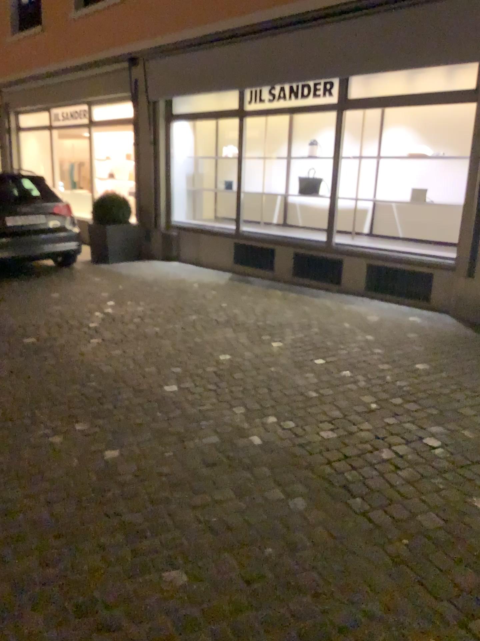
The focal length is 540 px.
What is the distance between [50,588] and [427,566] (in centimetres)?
133

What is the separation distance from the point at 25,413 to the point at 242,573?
1847mm

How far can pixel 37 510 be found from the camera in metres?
2.25

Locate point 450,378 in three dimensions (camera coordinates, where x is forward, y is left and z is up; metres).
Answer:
(3.69, -1.45, -0.44)

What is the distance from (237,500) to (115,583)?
647mm

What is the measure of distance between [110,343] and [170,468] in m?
2.03

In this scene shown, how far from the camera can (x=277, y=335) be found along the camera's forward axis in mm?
4562

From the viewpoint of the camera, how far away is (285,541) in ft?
6.80

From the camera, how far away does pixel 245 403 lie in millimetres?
3318

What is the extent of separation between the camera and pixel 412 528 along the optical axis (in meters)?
2.15

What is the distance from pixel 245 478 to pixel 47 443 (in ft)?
3.58

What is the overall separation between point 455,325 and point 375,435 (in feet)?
8.00

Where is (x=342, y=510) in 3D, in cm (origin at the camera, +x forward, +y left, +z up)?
(226, -44, -83)

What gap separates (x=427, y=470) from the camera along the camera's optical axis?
2557 mm

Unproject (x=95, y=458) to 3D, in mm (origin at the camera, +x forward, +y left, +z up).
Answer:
(2668, 717, -720)

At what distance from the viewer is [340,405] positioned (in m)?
3.27

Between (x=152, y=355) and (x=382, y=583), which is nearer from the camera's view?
(x=382, y=583)

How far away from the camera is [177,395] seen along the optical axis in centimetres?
343

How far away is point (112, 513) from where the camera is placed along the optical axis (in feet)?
7.32
